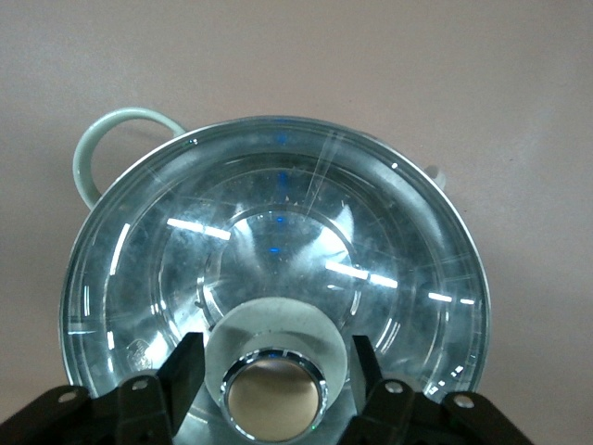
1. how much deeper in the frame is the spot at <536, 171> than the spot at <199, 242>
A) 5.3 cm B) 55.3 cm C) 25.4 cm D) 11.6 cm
A
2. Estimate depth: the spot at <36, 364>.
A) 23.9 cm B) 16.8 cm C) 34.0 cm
C
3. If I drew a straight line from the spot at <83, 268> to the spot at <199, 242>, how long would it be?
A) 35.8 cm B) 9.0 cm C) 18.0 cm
B
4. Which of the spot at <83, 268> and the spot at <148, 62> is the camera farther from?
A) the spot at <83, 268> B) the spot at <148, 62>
B
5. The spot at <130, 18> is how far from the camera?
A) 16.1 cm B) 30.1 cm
B
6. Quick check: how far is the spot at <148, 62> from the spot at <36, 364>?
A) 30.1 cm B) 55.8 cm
A
